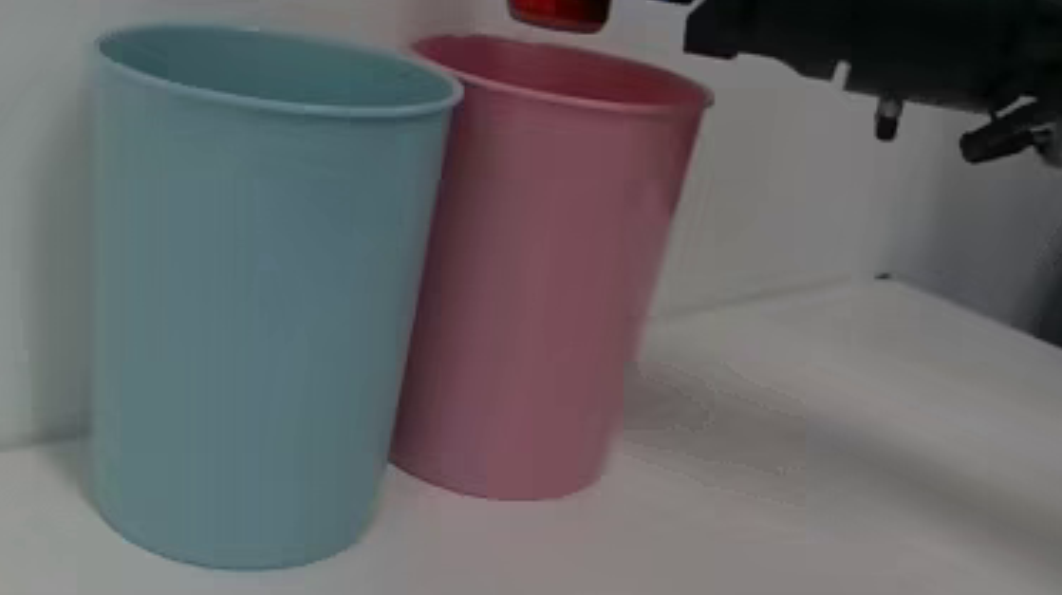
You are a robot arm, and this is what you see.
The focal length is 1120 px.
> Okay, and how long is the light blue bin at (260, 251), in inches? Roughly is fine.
About 10 inches
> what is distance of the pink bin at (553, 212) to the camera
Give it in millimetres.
About 509 millimetres
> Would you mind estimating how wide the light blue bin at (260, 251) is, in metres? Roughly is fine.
About 0.13 metres
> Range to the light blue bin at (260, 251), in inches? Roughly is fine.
About 17 inches
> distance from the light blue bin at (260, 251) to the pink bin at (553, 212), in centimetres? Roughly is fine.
About 15 centimetres
